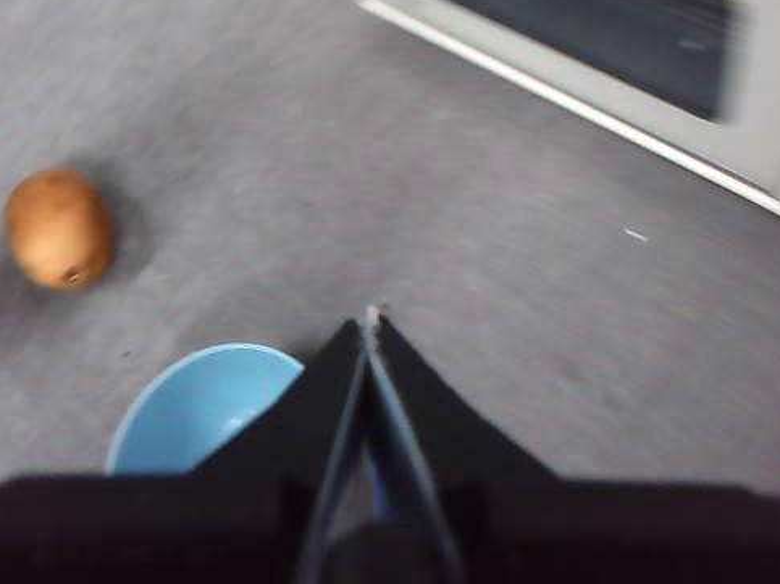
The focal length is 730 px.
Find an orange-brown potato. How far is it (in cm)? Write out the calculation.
Position in the image: (58, 226)
Edge pixels: (43, 170), (76, 288)
Apparent span = √((76 − 43)² + (288 − 170)²) = 123 px
Physical span ≈ 8.1 cm
Distance = focal length × physical span / apparent span = 730 × 8.1 / 123 = 48.1 cm
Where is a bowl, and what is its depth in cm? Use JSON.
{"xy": [202, 408], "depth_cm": 39.7}
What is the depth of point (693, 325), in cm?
37.3
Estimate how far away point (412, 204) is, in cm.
45.4
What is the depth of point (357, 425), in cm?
10.9
